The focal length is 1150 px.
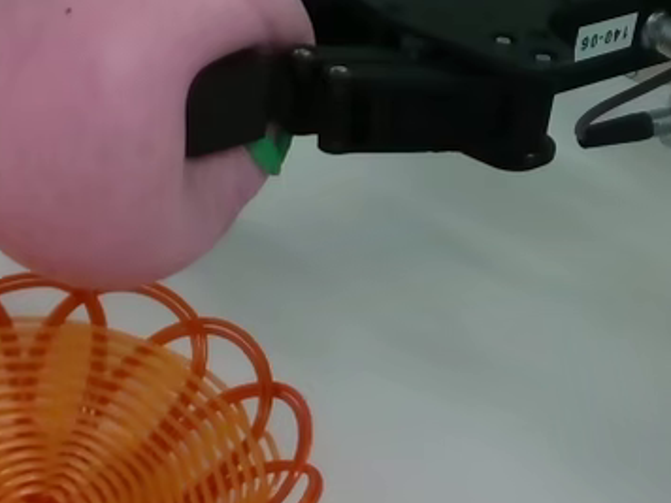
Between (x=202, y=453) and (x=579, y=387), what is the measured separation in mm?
169

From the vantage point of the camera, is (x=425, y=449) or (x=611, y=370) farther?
(x=611, y=370)

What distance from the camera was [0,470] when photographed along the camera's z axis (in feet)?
0.940

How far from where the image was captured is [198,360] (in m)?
0.304

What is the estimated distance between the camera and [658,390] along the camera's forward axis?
16.55 inches

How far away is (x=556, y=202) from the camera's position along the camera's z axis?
535 millimetres

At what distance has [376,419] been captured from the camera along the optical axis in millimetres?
361

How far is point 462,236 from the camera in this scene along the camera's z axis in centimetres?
47.9

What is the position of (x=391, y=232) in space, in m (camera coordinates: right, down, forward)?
(0.022, -0.008, 0.465)

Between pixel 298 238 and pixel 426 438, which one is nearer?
pixel 426 438

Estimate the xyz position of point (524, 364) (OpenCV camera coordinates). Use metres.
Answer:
(0.068, 0.041, 0.411)

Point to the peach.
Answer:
(95,121)

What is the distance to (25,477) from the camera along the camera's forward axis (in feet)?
0.947

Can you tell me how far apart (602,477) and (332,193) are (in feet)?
0.560

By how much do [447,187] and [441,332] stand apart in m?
0.118

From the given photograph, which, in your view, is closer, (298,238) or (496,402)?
(496,402)

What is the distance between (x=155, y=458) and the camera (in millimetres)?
294

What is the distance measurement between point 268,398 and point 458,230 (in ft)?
0.695
